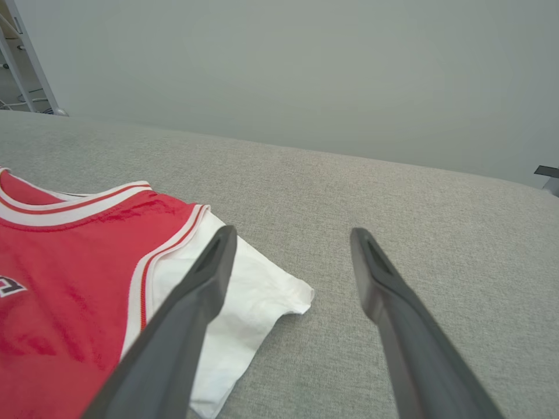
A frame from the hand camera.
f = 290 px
(1) I'm trying to figure out how much farther back point (427, 61) is than point (89, 262). Any idea?
Solution: ~0.265 metres.
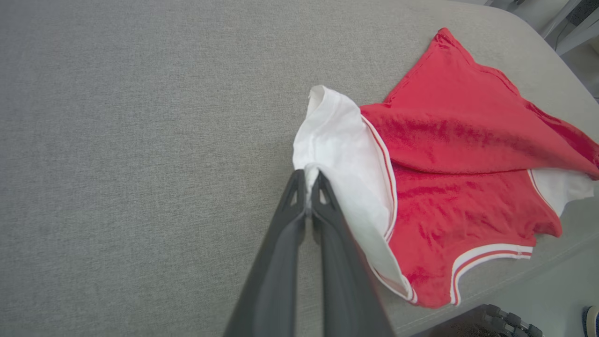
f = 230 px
(2) I'm trying to figure out how much farther back point (403, 142) is than point (118, 255). Any idea?
Solution: ~0.073 metres.
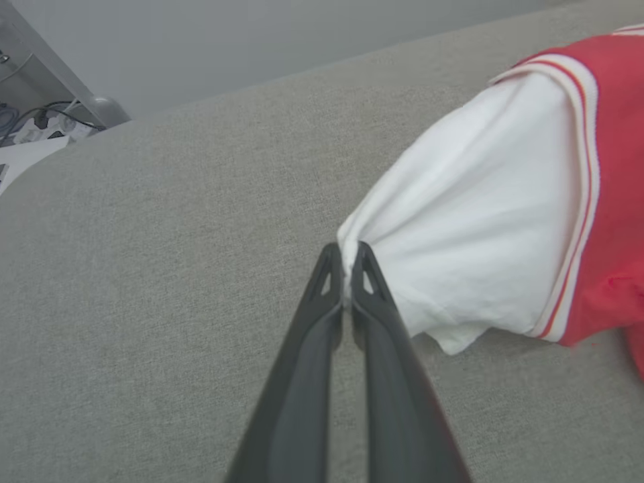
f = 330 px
(3) I'm trying to figure out how much farther back point (241, 422) is than point (551, 161). Any idea?
Solution: ~0.079 metres.
